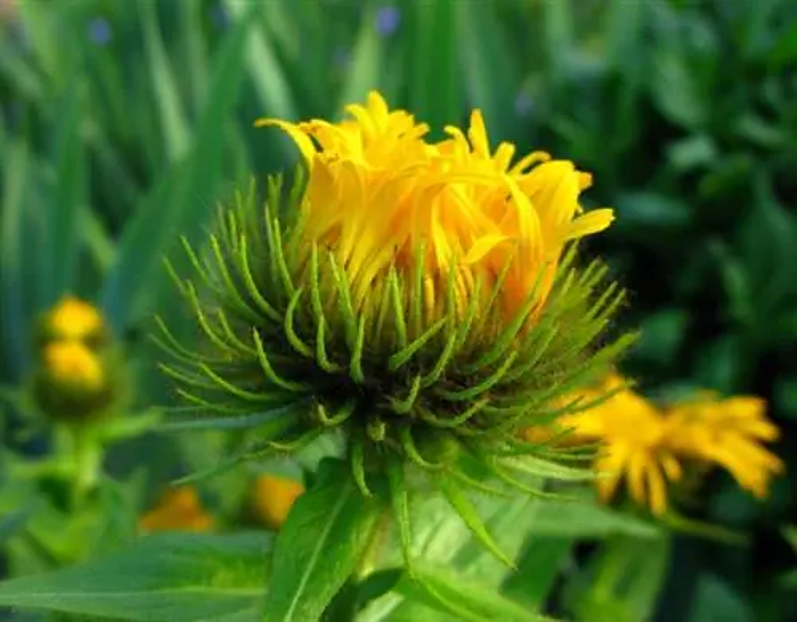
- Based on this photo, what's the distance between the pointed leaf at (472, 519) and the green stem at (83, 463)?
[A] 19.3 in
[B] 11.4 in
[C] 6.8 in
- [C] 6.8 in
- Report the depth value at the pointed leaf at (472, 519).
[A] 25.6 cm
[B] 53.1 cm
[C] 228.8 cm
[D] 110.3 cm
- [A] 25.6 cm
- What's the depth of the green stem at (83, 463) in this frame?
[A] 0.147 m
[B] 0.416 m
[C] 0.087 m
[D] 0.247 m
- [B] 0.416 m
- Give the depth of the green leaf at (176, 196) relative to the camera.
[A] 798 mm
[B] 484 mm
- [B] 484 mm
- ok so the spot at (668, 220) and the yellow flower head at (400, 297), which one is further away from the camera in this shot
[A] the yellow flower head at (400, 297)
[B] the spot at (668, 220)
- [B] the spot at (668, 220)
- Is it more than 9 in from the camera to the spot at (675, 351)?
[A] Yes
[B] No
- [A] Yes
